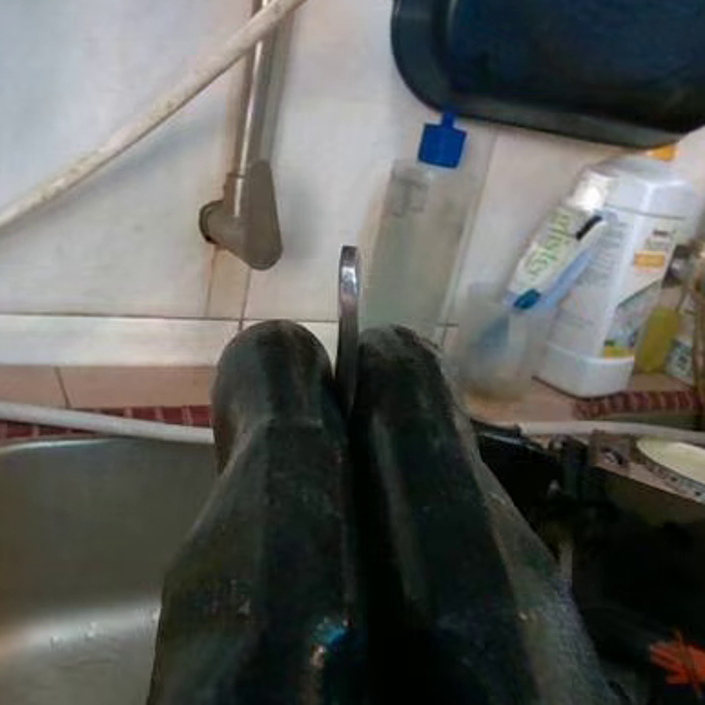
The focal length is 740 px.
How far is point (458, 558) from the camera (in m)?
0.06
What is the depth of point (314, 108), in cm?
51.1
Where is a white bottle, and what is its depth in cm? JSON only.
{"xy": [647, 204], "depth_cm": 57.1}
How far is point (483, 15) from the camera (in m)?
0.47
